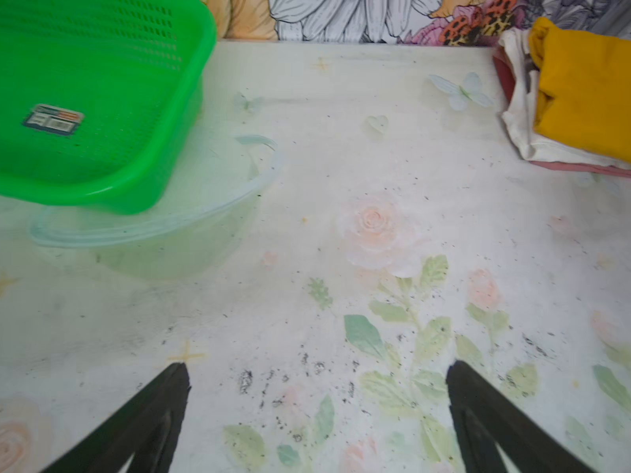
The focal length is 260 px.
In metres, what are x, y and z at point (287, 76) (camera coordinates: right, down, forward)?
(-0.043, -0.234, 0.408)

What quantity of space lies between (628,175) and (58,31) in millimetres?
872

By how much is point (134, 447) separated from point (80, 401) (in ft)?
0.77

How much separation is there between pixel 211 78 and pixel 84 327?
33.0cm

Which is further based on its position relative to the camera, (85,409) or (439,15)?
(439,15)

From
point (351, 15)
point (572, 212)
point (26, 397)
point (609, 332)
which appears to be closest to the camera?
point (26, 397)

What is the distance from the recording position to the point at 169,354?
0.829 feet

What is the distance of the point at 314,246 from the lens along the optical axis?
310 millimetres

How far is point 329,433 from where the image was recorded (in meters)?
0.25

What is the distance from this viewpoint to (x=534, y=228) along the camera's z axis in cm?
36.5

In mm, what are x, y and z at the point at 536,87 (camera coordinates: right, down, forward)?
(351, -221, 407)

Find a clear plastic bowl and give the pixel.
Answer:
[262,180]

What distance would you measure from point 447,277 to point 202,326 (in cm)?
27.7

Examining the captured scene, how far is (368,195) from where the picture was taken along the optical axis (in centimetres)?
34.6

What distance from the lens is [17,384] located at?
230 millimetres

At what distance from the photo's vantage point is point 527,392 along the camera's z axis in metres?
0.28

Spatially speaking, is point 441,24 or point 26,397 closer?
point 26,397

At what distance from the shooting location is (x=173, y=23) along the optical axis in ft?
1.02
